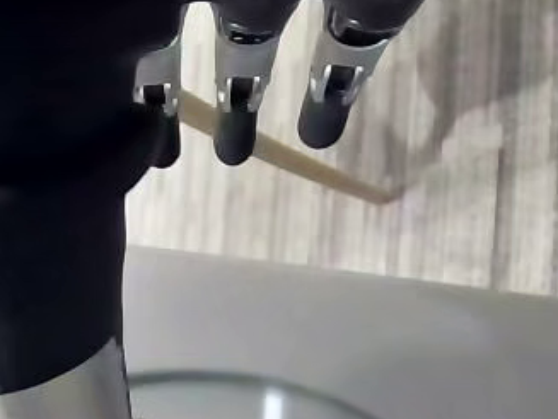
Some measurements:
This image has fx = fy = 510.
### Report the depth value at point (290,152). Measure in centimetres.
Approximately 64.7 cm.

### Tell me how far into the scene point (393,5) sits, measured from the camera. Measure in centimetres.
Approximately 8.8 cm.

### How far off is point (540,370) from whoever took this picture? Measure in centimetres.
Approximately 31.4 cm.

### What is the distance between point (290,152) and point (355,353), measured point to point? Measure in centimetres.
Approximately 42.1 cm.

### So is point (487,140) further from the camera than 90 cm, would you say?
No.

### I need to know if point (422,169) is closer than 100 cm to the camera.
Yes.

